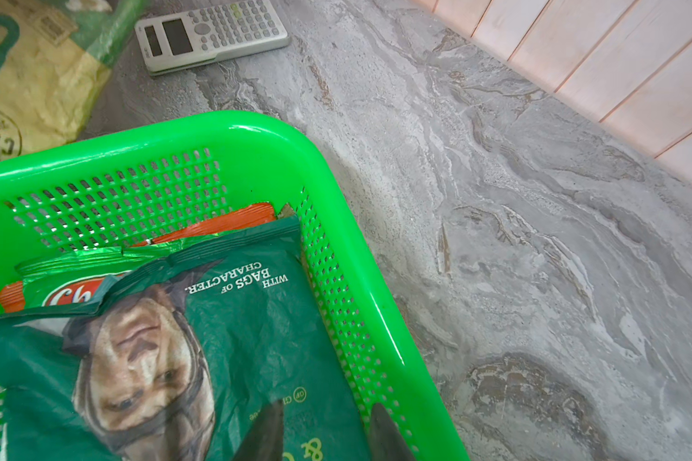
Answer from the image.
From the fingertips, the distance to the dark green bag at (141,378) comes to 128 millimetres.
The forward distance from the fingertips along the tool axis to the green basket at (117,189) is 141 millimetres.
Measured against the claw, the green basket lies left.
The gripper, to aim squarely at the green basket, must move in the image up.
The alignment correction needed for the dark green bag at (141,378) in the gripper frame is 102 millimetres left and 51 millimetres down.
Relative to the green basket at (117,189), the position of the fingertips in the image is lower.
